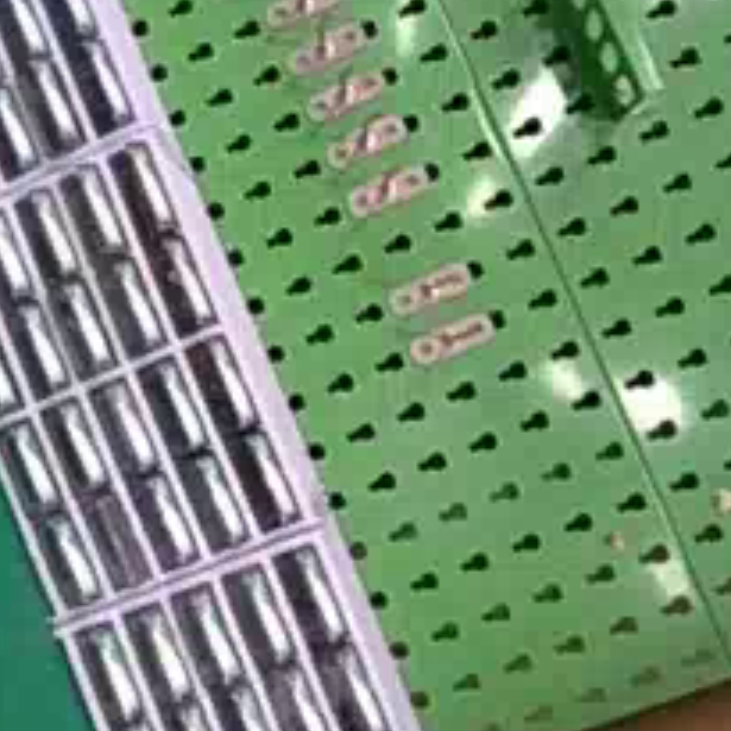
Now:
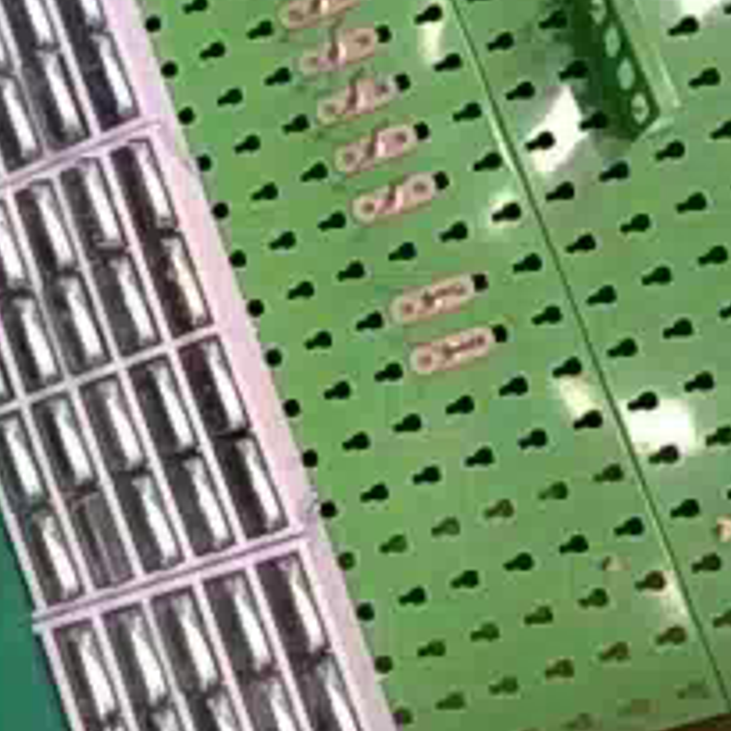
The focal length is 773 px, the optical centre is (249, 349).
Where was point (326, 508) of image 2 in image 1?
[334, 499]
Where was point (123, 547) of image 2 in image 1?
[140, 548]
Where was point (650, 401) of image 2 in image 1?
[647, 379]
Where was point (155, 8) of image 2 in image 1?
[141, 13]
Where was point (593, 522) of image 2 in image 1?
[597, 500]
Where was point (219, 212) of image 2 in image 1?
[214, 212]
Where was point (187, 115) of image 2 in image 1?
[178, 118]
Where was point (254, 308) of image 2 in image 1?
[255, 306]
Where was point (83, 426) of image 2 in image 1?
[94, 430]
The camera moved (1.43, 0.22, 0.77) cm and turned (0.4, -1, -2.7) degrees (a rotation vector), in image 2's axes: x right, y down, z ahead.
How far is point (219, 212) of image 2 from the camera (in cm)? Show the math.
In image 1: (214, 212)
Lens distortion: small
With the camera's turn undone = (214, 212) rotated by (-0.4, 1, 2.7) degrees = (234, 216)
Shift in x = 234 − 219 = 15 px
Pixels from centre = 234 − 249 = -15 px
Depth = (focal length × move right − pixels from centre × move ahead) ÷ shift = (773 × 1.43 − (-15) × 0.77) ÷ 15 = (1105.39 − (-11.55)) ÷ 15 = 1116.94 ÷ 15 = 74.5 cm
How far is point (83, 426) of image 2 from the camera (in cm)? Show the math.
In image 1: (94, 430)
Lens distortion: small
With the camera's turn undone = (94, 430) rotated by (-0.4, 1, 2.7) degrees = (104, 428)
Shift in x = 104 − 83 = 21 px
Pixels from centre = 104 − 249 = -145 px
Depth = (focal length × move right − pixels from centre × move ahead) ÷ shift = (773 × 1.43 − (-145) × 0.77) ÷ 21 = (1105.39 − (-111.65)) ÷ 21 = 1217.04 ÷ 21 = 58.0 cm
